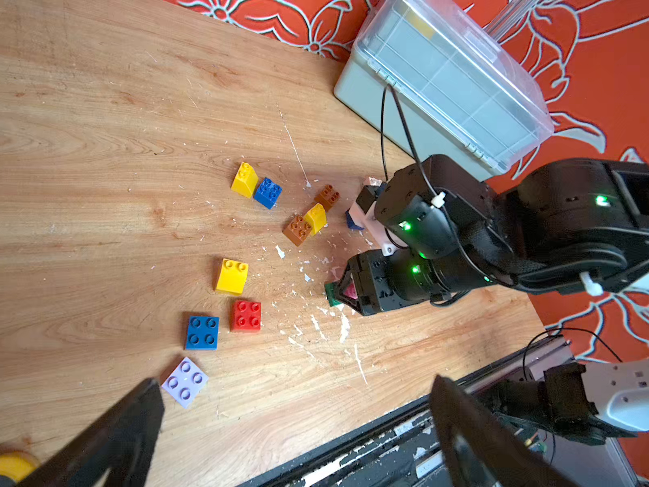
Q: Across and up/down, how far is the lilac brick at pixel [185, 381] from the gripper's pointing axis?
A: Left 0.107 m / down 0.154 m
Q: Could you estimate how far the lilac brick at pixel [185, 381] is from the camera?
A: 0.269 m
